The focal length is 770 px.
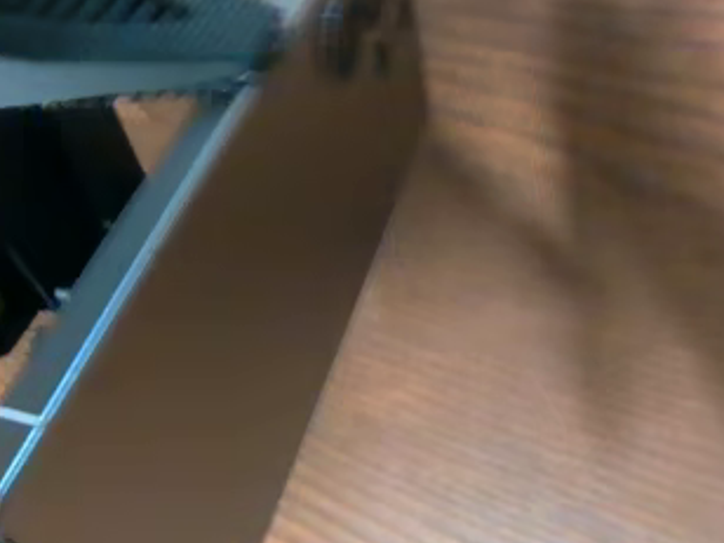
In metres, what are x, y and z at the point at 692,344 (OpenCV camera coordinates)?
(0.112, 0.025, 0.256)

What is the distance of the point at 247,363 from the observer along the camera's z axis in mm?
143

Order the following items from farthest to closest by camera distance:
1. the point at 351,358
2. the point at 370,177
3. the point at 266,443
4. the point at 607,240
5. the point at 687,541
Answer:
the point at 351,358
the point at 607,240
the point at 687,541
the point at 370,177
the point at 266,443

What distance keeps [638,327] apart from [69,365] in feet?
0.705

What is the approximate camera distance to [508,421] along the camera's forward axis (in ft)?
0.902

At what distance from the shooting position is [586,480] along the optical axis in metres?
0.256

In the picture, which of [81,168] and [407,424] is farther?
[407,424]

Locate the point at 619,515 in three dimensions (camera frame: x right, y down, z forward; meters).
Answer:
(0.086, 0.082, 0.248)

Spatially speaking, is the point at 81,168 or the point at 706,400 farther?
the point at 706,400

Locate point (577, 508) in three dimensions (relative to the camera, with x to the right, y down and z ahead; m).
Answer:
(0.074, 0.081, 0.255)

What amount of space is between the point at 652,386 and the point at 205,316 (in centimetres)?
18.4

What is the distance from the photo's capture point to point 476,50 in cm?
33.5

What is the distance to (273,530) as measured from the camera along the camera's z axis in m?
0.303

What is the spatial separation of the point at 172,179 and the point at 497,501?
193 millimetres

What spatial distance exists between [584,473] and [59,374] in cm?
20.5

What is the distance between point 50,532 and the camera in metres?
0.097

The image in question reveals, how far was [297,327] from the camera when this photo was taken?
6.44 inches

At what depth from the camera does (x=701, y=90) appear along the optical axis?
0.284 metres

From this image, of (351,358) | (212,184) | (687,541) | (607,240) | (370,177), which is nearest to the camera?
(212,184)

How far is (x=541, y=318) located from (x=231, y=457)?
0.169 metres

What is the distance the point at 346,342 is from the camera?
1.037ft

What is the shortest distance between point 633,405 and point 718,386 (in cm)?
2.8

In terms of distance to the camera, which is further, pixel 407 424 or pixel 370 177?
pixel 407 424
